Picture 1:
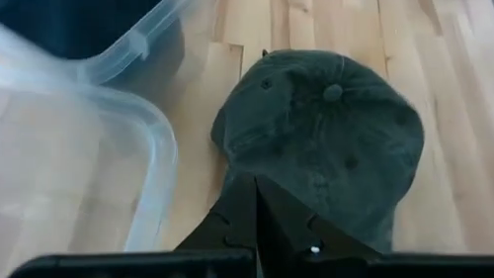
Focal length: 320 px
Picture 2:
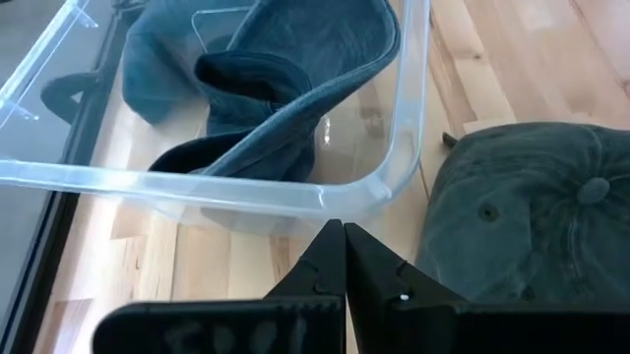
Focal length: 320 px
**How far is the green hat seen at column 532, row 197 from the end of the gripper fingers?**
0.123 m

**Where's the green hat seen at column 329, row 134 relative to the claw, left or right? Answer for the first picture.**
right

